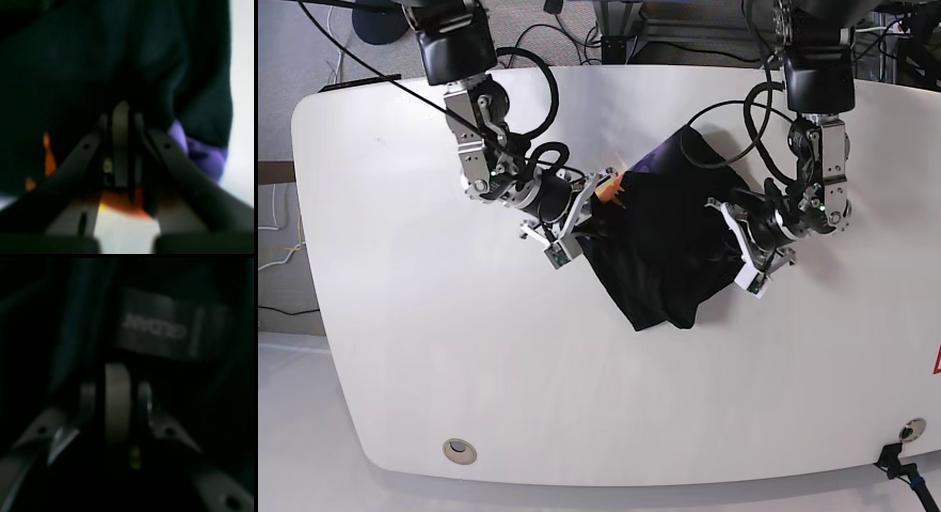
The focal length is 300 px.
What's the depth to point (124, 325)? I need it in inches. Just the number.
5.4
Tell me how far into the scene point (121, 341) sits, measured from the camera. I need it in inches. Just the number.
5.4
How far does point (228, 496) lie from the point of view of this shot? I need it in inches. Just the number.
2.5
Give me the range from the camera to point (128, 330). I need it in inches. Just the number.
5.4
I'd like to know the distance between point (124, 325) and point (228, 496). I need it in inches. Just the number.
3.6
